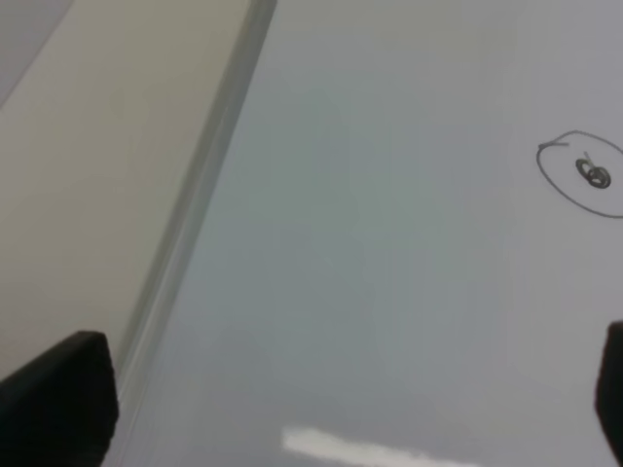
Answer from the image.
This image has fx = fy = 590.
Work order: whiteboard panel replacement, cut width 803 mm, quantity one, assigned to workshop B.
Say how much deeper the point at (587, 174) sits than the spot at pixel (458, 446). In centimeters, please. Roughly is fine. Write numbers in words. -> eleven centimetres
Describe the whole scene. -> A large, smooth pale white or bluish-grey surface fills most of the view, with a grey strip along its left side and a beige area beyond that. Thin dark curved lines appear near the right edge, and a bright reflection shows near the bottom. Dark gripper fingers come in from the lower left and right.
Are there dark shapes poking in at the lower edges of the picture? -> Yes, on both sides.
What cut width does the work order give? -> 803 mm
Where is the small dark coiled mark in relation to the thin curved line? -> The small coiled mark is inside the loop of the thin curved line.
